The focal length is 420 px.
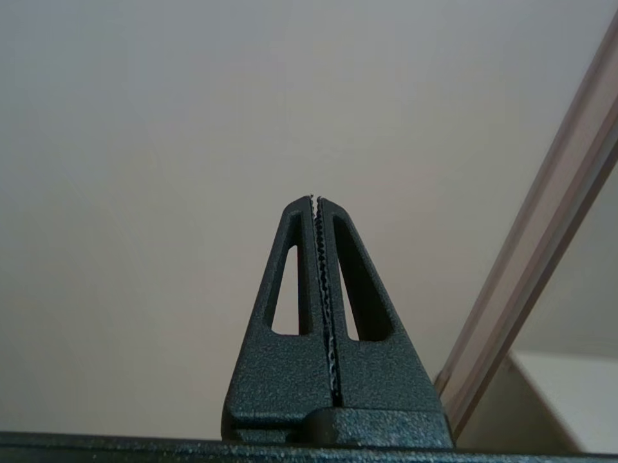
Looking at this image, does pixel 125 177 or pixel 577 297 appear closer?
pixel 125 177

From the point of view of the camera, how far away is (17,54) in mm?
397

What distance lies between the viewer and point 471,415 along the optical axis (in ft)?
2.341

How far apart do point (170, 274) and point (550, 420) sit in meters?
0.549

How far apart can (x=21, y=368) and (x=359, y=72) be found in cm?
63.5

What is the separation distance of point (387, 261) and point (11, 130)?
0.485 meters

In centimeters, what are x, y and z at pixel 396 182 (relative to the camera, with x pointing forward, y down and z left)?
(52.5, -6.0, -10.7)

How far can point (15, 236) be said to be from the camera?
1.602 feet

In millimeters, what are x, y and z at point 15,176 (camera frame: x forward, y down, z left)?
(455, -65, 344)

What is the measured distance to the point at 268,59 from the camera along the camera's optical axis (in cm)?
43.6

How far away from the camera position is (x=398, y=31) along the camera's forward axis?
0.442 meters

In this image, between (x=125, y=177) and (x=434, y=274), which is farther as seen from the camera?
(x=434, y=274)

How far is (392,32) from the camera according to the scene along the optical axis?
44.1cm

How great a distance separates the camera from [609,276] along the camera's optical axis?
0.602m

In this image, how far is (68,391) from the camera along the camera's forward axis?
62.0cm

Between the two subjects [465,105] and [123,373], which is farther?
[123,373]

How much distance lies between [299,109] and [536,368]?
520 mm

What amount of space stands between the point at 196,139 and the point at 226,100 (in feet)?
0.186

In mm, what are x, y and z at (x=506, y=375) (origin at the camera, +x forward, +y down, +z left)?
(668, 226, -307)

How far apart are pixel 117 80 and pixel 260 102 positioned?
15.4 cm

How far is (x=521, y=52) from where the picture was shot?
1.544ft
